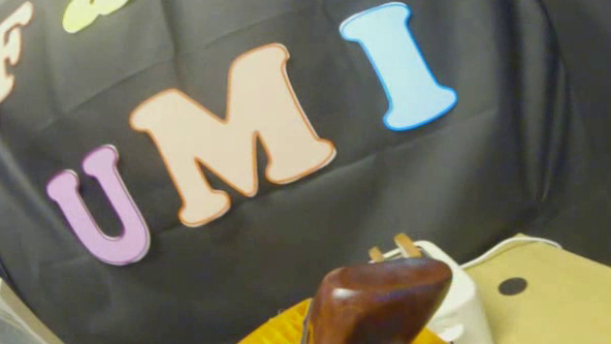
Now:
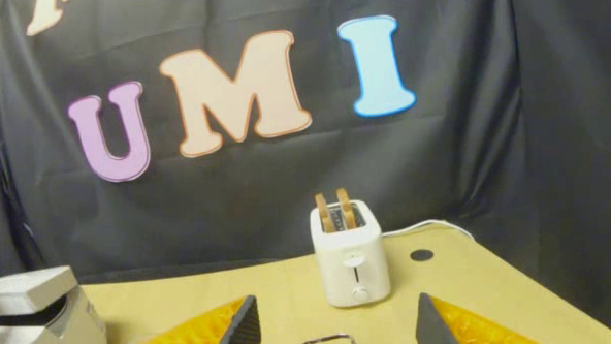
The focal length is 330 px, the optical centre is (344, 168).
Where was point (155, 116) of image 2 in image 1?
[140, 182]
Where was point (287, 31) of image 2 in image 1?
[278, 44]
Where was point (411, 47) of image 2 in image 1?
[433, 33]
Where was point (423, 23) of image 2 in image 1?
[439, 3]
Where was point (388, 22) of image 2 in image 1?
[398, 9]
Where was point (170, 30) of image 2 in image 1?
[134, 73]
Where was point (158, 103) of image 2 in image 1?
[140, 167]
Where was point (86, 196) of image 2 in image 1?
[92, 285]
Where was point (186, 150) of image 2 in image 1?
[187, 218]
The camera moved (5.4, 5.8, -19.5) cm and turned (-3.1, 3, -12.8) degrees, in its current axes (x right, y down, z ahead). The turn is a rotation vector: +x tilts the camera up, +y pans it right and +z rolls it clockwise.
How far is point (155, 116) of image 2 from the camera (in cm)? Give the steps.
Same point in image 1: (140, 182)
Lens distortion: too large to triangulate
Estimated depth ≈ 80.1 cm
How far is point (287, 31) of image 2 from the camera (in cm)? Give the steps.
Same point in image 1: (278, 44)
Lens distortion: too large to triangulate
Estimated depth ≈ 83.9 cm
